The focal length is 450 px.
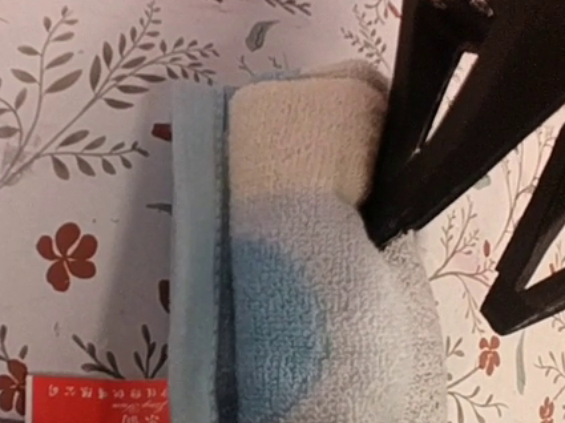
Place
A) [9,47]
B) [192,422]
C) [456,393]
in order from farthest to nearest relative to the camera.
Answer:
1. [456,393]
2. [9,47]
3. [192,422]

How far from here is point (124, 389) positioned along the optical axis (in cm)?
10.0

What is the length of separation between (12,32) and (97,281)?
0.270 feet

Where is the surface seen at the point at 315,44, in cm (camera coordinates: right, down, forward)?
(1.5, -6.9, 18.0)

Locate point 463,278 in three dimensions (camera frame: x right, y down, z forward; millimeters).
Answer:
(77, 27, 180)

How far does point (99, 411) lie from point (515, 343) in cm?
18.0

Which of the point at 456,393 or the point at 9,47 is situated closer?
the point at 9,47

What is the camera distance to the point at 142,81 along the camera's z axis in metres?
0.133

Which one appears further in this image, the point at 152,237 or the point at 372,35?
the point at 372,35

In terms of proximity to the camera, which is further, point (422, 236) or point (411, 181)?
point (422, 236)

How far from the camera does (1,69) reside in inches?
4.32

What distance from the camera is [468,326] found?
174 mm

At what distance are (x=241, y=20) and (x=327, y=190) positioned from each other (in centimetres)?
9.6

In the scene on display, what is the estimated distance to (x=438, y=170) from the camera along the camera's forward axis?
91 mm

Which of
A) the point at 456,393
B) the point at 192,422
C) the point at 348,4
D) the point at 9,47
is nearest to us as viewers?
the point at 192,422

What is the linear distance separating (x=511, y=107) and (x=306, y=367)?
65mm

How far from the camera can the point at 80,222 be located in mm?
109

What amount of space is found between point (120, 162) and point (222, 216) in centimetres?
3.8

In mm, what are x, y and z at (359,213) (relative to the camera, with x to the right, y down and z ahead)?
(18, 0, 107)

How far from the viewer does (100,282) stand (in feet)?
0.352

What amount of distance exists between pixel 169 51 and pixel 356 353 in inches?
4.35

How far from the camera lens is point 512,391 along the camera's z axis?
17.9cm

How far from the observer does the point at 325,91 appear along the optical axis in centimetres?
10.9
